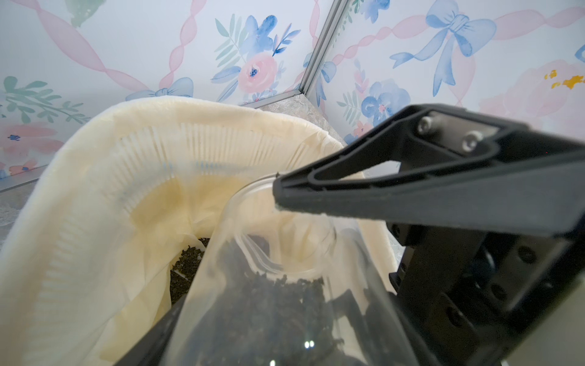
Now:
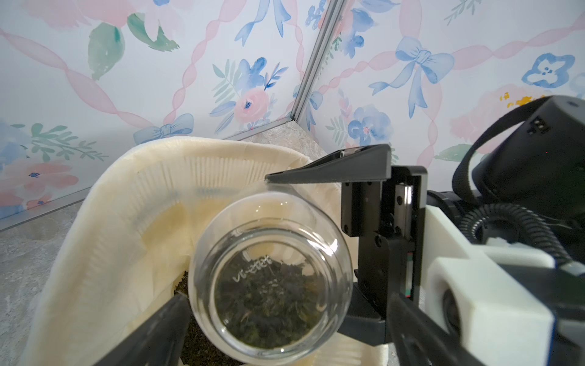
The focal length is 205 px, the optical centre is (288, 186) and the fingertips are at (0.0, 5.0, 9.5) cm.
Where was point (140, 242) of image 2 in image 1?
[128, 222]
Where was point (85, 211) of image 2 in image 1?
[46, 183]
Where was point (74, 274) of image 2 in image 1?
[31, 266]
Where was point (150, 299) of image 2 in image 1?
[141, 285]
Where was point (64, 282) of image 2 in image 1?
[14, 277]
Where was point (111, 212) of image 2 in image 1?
[86, 185]
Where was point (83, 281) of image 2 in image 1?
[46, 274]
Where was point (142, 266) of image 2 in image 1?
[130, 249]
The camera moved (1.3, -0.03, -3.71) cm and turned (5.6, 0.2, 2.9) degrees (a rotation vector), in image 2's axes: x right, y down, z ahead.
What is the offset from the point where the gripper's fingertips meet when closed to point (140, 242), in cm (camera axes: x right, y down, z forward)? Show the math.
Match in image 1: (128, 222)
Lens distortion: small
Corrected for the turn = (128, 222) rotated by (-5.6, -0.2, -2.9) degrees = (126, 252)
Disparity in x = 126 - 140 = -14 px
Pixels from centre = 126 - 288 = -162 px
Depth = (focal length * move right - pixels from centre * move ahead) / disparity = (205 * 1.3 - (-162) * (-3.71)) / (-14) = (266.5 - 601.02) / (-14) = -334.52 / (-14) = 23.9 cm
Right of the camera ~ -17.3 cm
Down from the camera ~ 6.1 cm
From the fingertips = (right, down, depth) - fingertips = (-17.3, 6.1, 23.9) - (0.0, 5.0, 9.5) = (-17.3, 1.1, 14.4) cm
Between the fingers? no
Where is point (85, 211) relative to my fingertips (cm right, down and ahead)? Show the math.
Match in image 1: (46, 183)
Lens distortion: small
Corrected for the turn = (46, 183) rotated by (-5.6, -0.2, -2.9) degrees = (43, 216)
Disparity in x = 43 - 85 = -42 px
Pixels from centre = 43 - 288 = -245 px
Depth = (focal length * move right - pixels from centre * move ahead) / disparity = (205 * 1.3 - (-245) * (-3.71)) / (-42) = (266.5 - 908.95) / (-42) = -642.45 / (-42) = 15.3 cm
Right of the camera ~ -15.2 cm
Down from the camera ~ 1.7 cm
From the fingertips = (right, down, depth) - fingertips = (-15.2, 1.7, 15.3) - (0.0, 5.0, 9.5) = (-15.2, -3.3, 5.8) cm
Between the fingers? no
